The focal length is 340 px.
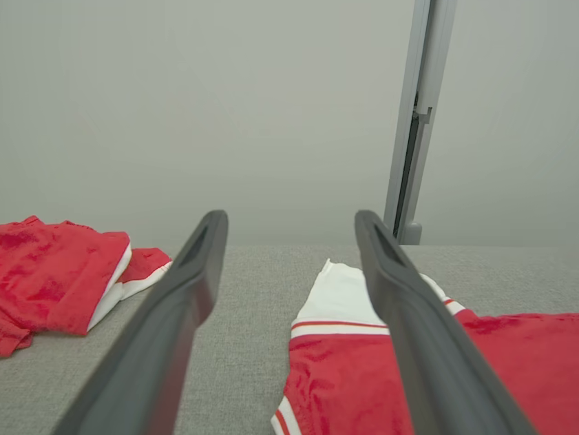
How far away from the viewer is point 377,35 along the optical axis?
0.600 meters

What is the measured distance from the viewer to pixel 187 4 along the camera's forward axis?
573mm

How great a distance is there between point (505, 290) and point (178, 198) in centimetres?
61.8

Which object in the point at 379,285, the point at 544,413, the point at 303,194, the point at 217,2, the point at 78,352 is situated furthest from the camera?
the point at 303,194

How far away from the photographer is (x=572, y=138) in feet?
2.245

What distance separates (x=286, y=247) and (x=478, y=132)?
52.5 centimetres

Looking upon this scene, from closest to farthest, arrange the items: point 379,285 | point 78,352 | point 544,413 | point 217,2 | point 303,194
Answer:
1. point 379,285
2. point 544,413
3. point 78,352
4. point 217,2
5. point 303,194

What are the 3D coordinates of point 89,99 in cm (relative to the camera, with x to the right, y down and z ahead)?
(-38.1, -22.6, 63.2)

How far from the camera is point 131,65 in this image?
0.611 metres

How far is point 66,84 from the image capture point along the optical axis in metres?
0.619

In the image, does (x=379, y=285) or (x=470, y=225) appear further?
(x=470, y=225)

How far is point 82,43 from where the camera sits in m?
0.593

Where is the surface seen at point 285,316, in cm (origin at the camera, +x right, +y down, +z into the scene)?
(-0.3, 9.2, 30.5)

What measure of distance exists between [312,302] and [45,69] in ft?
2.166

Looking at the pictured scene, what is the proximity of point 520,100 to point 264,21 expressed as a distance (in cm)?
54.3

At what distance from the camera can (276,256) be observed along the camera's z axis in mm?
418

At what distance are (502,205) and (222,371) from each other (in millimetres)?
764

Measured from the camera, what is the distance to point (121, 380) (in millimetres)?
58

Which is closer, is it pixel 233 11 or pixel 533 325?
pixel 533 325

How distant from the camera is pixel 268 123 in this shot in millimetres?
660

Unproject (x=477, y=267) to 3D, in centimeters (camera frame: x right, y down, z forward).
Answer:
(22.9, 6.0, 38.6)

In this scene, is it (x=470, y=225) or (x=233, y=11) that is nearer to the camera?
(x=233, y=11)

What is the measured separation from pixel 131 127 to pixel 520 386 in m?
0.713
